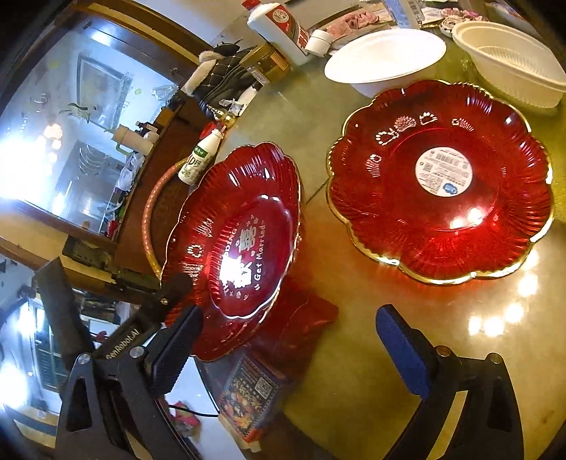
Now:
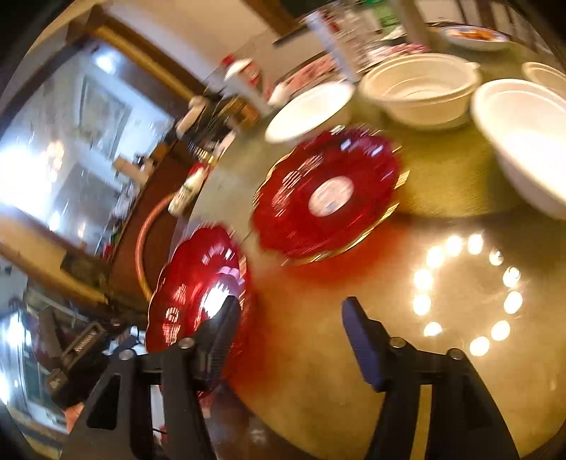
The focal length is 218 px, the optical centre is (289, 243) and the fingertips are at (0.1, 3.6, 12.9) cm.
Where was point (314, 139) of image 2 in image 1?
[408, 87]
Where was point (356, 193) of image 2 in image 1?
[482, 177]
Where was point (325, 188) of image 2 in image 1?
[435, 160]
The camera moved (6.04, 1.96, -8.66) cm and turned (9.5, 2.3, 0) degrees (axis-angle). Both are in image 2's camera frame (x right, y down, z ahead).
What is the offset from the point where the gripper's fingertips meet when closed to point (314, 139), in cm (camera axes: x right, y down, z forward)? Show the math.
Same point in image 1: (408, 87)
Lens distortion: too large to triangulate
Estimated depth ≈ 22.9 cm
Right of the camera ≈ 2.9 cm
Down from the camera ≈ -11.9 cm
From the fingertips = (right, down, depth) - fingertips = (2.9, -11.9, 22.9) - (0.1, 3.6, 12.9) = (2.8, -15.5, 10.0) cm
If I closed now, would that point be between the fingertips? no
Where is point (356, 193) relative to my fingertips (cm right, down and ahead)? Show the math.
Same point in image 1: (482, 177)
Lens distortion: too large to triangulate
Estimated depth ≈ 19.3 cm
Right of the camera ≈ 6.3 cm
Down from the camera ≈ -4.7 cm
From the fingertips = (right, down, depth) - fingertips = (6.3, -4.7, 19.3) - (0.1, 3.6, 12.9) = (6.2, -8.3, 6.4) cm
If I closed now, would that point be between the fingertips? no
